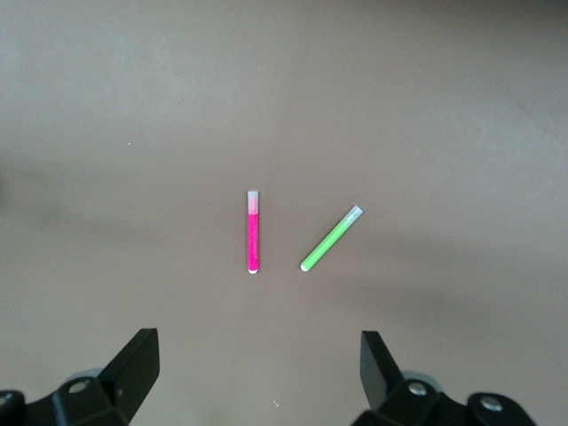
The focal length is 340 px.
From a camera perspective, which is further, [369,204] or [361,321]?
[361,321]

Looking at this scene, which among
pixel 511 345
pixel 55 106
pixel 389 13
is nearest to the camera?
pixel 389 13

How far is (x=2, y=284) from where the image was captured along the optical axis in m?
0.576

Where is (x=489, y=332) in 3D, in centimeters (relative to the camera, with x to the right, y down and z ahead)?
(33.8, 19.6, 56.6)

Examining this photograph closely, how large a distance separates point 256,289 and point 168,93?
33.5cm

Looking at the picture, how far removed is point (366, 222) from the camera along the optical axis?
1.767 ft

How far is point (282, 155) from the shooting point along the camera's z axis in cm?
52.4

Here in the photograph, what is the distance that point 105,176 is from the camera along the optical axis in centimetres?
53.9

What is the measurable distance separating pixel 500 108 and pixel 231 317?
52.8cm

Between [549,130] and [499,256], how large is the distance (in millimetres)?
203

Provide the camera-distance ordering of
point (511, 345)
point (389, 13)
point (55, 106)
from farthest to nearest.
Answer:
point (511, 345) → point (55, 106) → point (389, 13)

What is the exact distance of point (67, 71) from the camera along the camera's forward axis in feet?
1.677

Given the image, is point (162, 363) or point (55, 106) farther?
point (162, 363)

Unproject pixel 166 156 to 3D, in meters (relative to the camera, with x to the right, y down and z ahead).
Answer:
(-0.185, -0.089, 0.530)

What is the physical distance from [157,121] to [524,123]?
54.9cm

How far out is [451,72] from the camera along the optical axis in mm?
492

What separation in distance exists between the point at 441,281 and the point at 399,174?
7.45 inches

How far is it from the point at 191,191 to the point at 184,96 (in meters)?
0.143

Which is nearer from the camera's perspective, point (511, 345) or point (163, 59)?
point (163, 59)

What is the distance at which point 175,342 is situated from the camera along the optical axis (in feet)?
1.932

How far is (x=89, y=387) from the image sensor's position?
10.7 centimetres

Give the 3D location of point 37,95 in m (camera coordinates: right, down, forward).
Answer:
(-0.379, -0.182, 0.519)

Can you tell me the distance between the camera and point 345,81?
500 millimetres
